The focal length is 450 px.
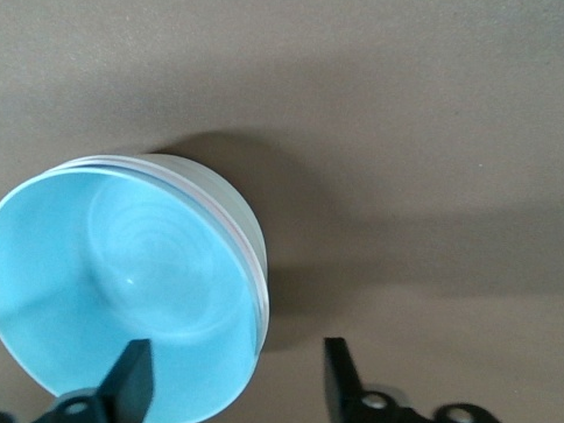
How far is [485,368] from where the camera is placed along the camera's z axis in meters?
0.220

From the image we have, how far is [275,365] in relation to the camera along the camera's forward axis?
0.241m

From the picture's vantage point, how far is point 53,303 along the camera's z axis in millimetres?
205

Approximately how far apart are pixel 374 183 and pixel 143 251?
112 millimetres

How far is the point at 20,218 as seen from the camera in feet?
0.592

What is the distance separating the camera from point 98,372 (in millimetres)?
209

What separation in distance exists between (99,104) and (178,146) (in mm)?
42

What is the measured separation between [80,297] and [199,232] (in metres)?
0.068

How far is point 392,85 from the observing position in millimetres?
181

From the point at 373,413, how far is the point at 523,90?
5.26 inches

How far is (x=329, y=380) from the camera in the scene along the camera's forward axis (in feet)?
0.480

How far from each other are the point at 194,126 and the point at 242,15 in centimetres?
5.2

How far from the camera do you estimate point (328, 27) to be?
0.582 ft

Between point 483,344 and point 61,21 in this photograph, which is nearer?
point 61,21

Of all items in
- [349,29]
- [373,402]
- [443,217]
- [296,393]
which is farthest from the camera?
[296,393]

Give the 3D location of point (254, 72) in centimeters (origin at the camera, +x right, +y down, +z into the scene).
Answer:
(-1.2, -5.9, 18.9)

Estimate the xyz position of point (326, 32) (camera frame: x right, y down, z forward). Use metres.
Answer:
(0.018, -0.072, 0.178)

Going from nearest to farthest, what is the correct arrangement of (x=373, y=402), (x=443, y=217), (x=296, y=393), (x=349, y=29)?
(x=373, y=402) < (x=349, y=29) < (x=443, y=217) < (x=296, y=393)

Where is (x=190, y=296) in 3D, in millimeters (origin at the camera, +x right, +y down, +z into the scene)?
(-44, 41, 217)

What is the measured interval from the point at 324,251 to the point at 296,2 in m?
0.109

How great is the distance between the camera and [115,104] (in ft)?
0.667

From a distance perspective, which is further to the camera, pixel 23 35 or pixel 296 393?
pixel 296 393
